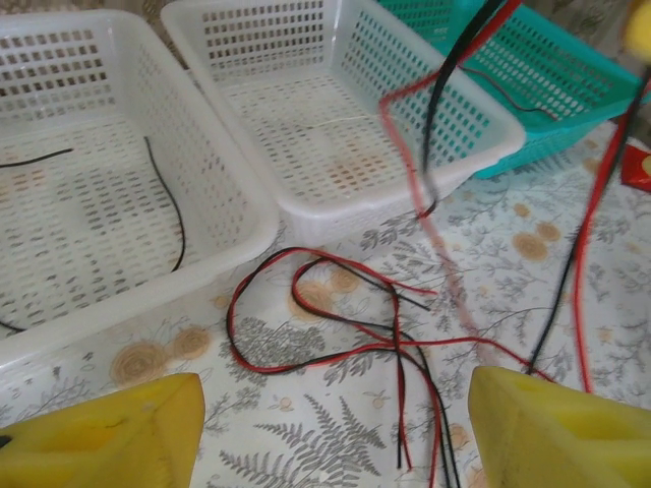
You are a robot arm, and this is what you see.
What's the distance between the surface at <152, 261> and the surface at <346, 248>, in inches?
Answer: 7
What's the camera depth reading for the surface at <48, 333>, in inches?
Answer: 8
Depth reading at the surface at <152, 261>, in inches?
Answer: 14
